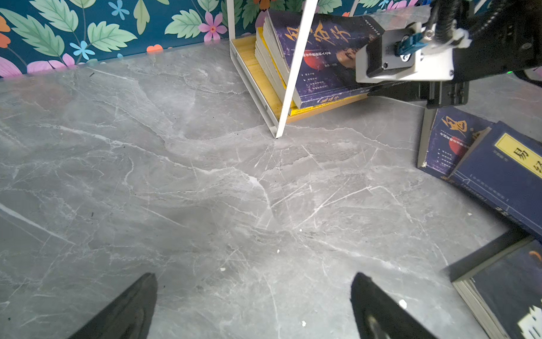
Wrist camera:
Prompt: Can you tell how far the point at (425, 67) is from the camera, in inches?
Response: 8.8 in

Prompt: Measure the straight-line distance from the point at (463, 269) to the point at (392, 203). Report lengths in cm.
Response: 10.5 cm

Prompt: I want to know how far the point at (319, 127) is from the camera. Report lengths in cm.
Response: 35.1 cm

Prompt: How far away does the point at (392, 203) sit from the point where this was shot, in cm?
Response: 30.4 cm

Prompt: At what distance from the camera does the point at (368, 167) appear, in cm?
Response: 32.7 cm

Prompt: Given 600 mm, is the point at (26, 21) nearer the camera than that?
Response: Yes

